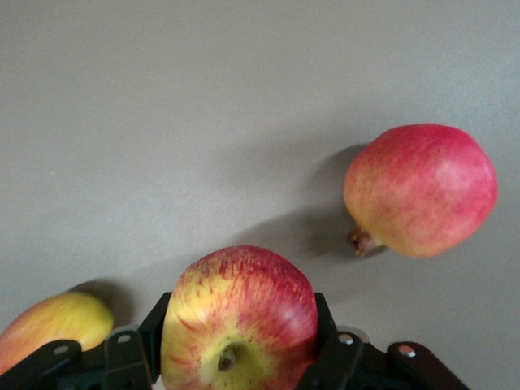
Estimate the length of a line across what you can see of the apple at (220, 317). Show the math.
Real size ≈ 5.9 cm
Opposite edges: (165, 317), (317, 317)
Size in pixels = 317 - 165 = 152 px
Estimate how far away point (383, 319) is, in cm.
22.2
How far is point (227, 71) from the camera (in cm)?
22.1
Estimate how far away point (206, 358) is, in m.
0.112
